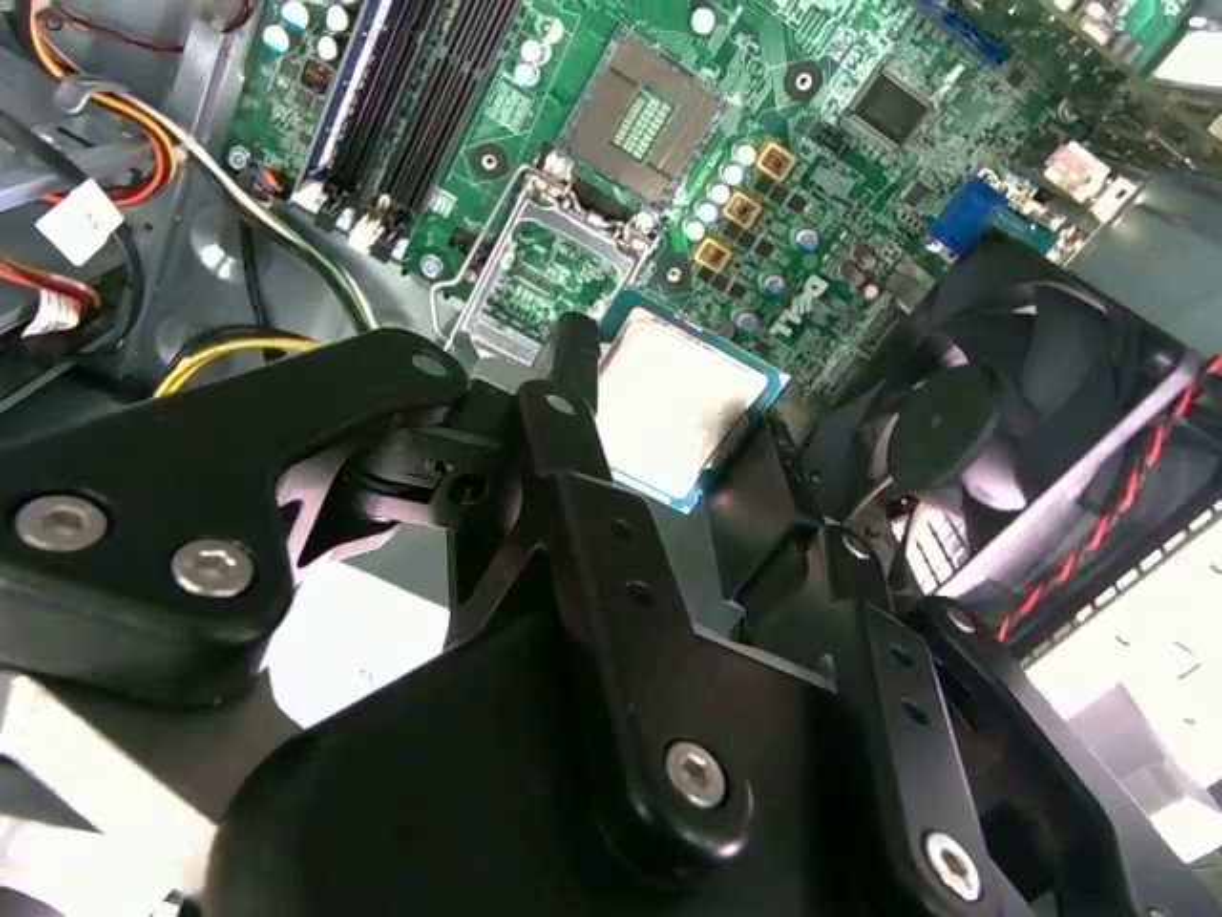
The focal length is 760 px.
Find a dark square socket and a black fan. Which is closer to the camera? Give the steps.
Dark square socket: at (644, 119), depth: about 24.7 cm
Black fan: at (993, 449), depth: about 17.8 cm
Comparison: 17.8 < 24.7
Answer: black fan
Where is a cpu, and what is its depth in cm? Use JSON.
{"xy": [682, 400], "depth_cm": 15.0}
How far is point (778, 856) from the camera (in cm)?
6.6
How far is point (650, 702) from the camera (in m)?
0.066
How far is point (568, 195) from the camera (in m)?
0.256
